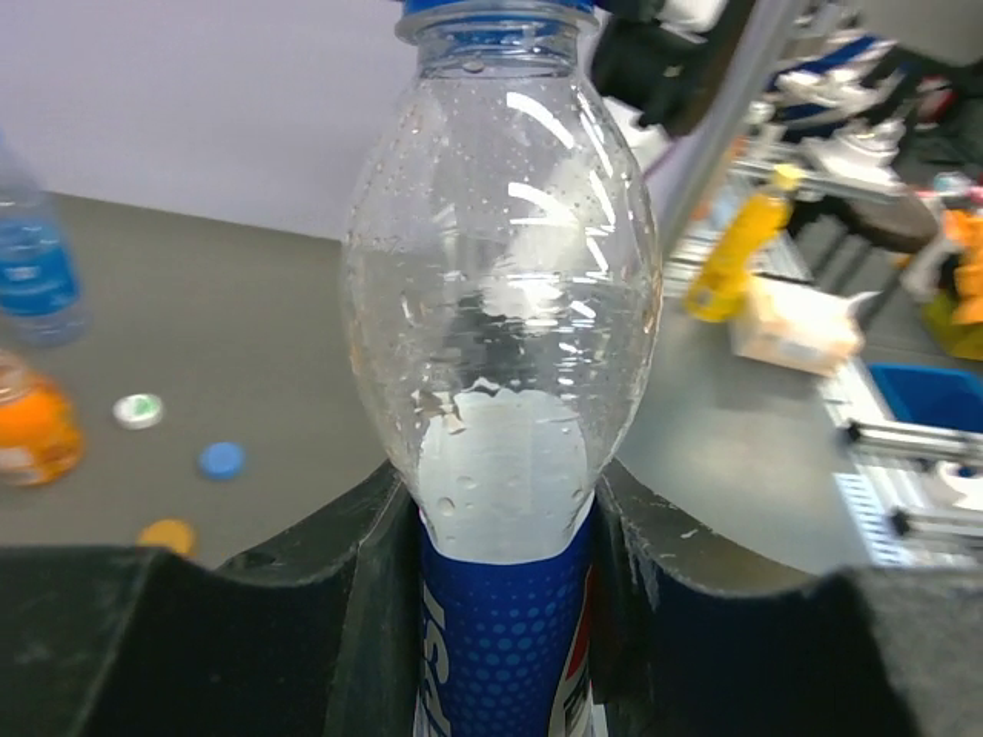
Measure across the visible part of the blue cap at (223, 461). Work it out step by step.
Real size ≈ 3.8 cm
Edge pixels: (198, 461), (243, 461)
Size in pixels = 243 - 198 = 45 px
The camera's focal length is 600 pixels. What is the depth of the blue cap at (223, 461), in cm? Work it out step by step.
Distance from the camera = focal length × real size / size in pixels = 600 × 3.8 / 45 = 50.7 cm
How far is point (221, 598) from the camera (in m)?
0.043
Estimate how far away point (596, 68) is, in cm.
45.3
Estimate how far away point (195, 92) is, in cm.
67.4
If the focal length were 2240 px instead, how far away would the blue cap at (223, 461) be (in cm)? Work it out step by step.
Distance from the camera = focal length × real size / size in pixels = 2240 × 3.8 / 45 = 189.2 cm
